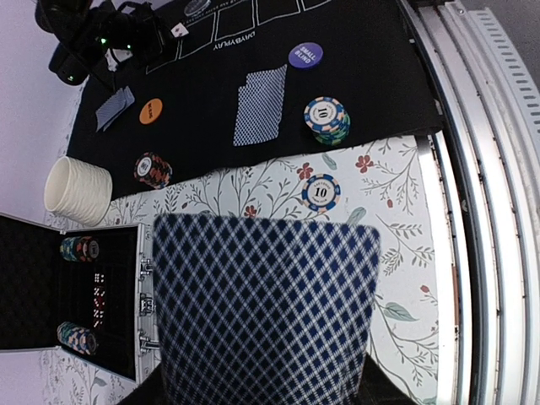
depth reading for pixel (94,317) = 34 centimetres
measured depth of pixel (326,36) = 34 centimetres
pixel (214,198) camera range = 34 centimetres
pixel (518,180) camera range = 21 centimetres
depth to pixel (225,247) = 6 centimetres
distance camera to pixel (513,224) = 20 centimetres
distance from camera to pixel (178,152) = 38 centimetres
pixel (518,180) distance from pixel (225,247) = 30 centimetres
